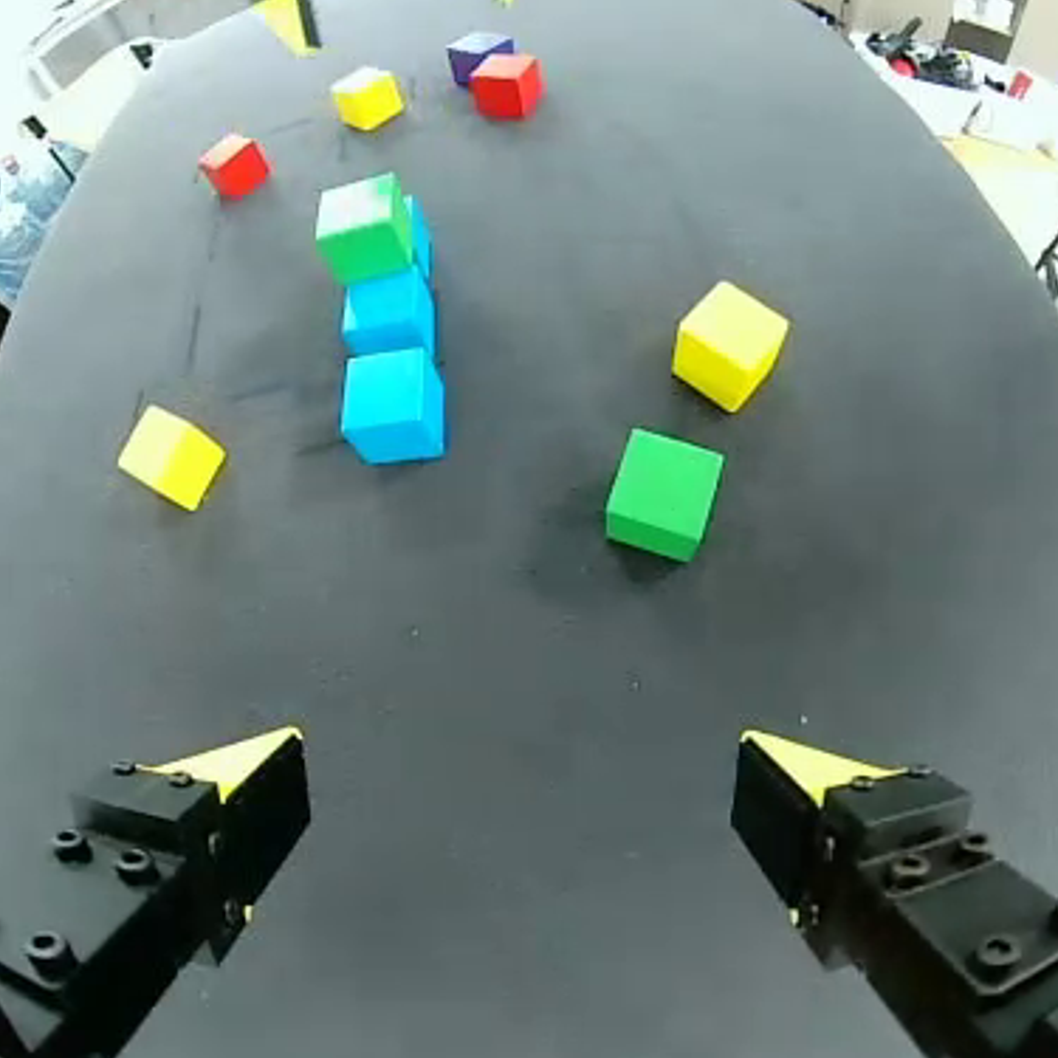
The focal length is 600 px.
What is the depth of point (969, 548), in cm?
18.1
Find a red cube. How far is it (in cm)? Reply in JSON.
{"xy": [506, 86], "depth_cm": 26.7}
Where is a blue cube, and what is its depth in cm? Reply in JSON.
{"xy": [393, 404], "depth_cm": 19.8}
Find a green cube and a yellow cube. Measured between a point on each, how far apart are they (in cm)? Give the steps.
Green cube: at (664, 495), depth: about 17.5 cm
Yellow cube: at (732, 339), depth: about 18.8 cm
Offset across the image: about 6.2 cm
Depth offset = 18.8 - 17.5 = 1.3 cm
Straight-line distance = sqrt(offset across the image^2 + depth offset^2) = sqrt(6.2^2 + 1.3^2) = 6.3 cm
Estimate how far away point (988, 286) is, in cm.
21.6
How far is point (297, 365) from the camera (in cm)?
24.7
